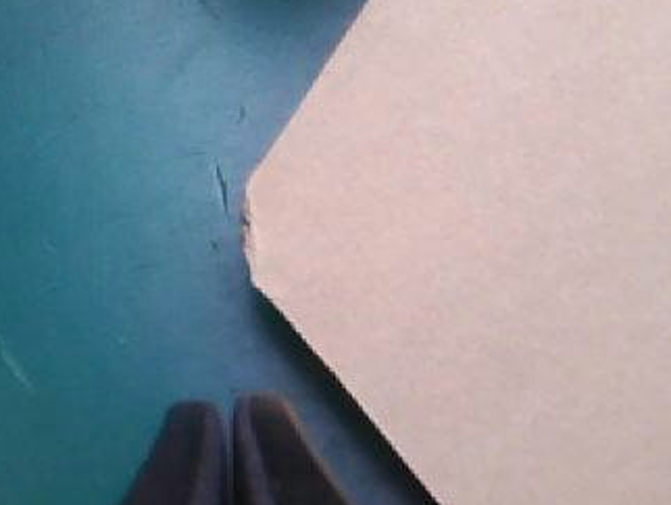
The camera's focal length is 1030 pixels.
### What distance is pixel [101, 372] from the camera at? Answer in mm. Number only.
205

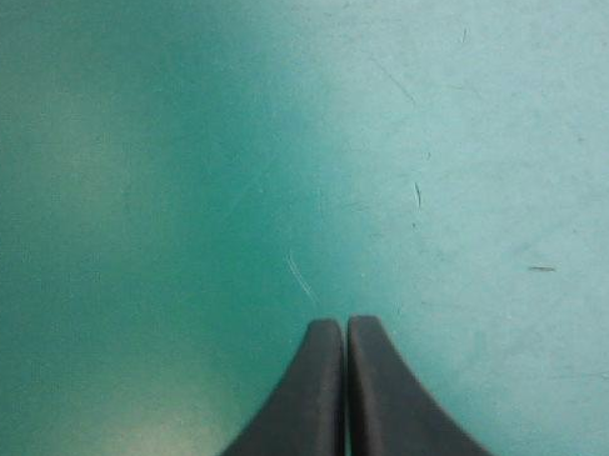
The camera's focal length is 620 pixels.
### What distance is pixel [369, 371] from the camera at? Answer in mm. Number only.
94

